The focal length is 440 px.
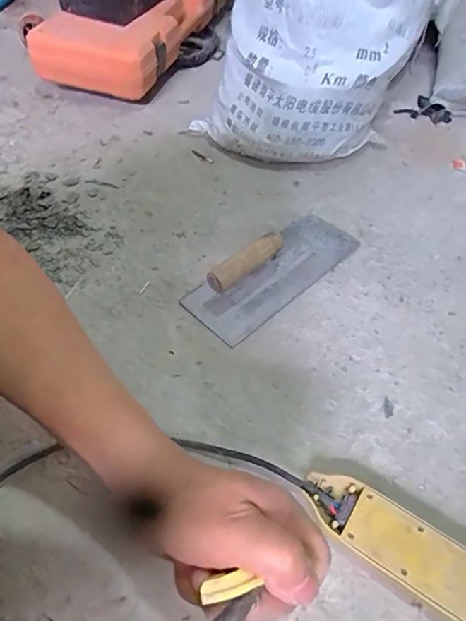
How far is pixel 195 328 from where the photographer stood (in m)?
0.578

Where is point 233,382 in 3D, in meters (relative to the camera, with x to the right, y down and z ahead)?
(0.000, 0.087, 0.527)

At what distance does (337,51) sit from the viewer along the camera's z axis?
0.688 metres

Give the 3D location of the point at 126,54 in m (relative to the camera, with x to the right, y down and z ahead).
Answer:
(-0.206, -0.496, 0.847)

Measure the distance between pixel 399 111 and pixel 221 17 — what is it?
0.597 metres

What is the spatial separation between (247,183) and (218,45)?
1.697 feet

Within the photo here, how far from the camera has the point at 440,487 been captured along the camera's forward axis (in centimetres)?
45.5

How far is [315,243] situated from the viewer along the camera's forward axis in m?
0.689

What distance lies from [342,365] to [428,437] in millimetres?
126

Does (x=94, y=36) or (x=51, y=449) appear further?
(x=94, y=36)

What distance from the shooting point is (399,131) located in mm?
898

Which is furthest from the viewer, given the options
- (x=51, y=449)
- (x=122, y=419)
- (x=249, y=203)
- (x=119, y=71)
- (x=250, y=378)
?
(x=119, y=71)

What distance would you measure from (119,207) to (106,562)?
519 millimetres

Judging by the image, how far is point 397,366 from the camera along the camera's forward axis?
1.801 feet

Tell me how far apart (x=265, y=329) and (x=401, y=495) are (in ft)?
0.809

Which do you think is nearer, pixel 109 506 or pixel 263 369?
pixel 109 506

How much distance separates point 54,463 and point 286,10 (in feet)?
2.362

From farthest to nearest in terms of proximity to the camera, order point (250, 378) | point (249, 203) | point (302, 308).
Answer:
1. point (249, 203)
2. point (302, 308)
3. point (250, 378)

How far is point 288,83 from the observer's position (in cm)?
71.5

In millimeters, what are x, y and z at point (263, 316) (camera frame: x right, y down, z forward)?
(42, 8, 593)

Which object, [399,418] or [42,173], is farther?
[42,173]

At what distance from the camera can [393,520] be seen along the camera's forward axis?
1.332 ft

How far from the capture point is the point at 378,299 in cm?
62.2
